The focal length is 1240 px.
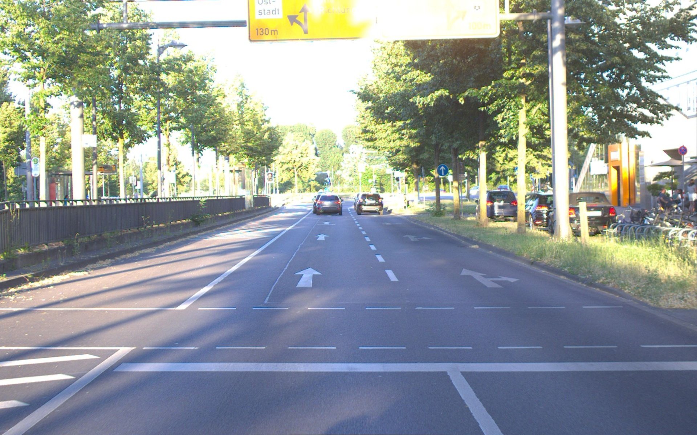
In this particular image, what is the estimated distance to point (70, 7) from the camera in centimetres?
2577

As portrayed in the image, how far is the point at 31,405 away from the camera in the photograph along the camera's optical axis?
8840 millimetres

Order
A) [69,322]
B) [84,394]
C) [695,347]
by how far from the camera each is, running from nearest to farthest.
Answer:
[84,394] → [695,347] → [69,322]

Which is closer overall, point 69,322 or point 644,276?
point 69,322

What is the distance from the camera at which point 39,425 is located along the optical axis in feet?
26.4

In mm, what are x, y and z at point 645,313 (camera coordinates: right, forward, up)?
(3616, 15006, -1208)

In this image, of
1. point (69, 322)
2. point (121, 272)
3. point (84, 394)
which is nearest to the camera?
point (84, 394)

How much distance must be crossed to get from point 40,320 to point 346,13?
1859cm

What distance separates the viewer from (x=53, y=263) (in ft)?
75.0

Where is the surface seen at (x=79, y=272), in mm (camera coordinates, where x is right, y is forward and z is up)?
(-4855, 22612, -1073)

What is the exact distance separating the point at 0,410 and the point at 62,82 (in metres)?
19.5

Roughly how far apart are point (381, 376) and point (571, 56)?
22707 millimetres

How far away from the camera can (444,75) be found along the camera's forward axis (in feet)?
124

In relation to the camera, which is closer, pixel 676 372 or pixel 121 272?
pixel 676 372

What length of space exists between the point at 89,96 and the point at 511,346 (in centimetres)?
2164

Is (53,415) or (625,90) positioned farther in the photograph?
(625,90)

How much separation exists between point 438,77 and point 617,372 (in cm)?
3435

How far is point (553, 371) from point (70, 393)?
13.1ft

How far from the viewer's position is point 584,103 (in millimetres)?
36583

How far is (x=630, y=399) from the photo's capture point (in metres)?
9.12

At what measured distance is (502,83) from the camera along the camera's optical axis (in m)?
38.6

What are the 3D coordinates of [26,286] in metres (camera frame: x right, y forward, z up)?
(-4.93, 19.16, -1.12)

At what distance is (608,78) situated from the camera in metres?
36.6
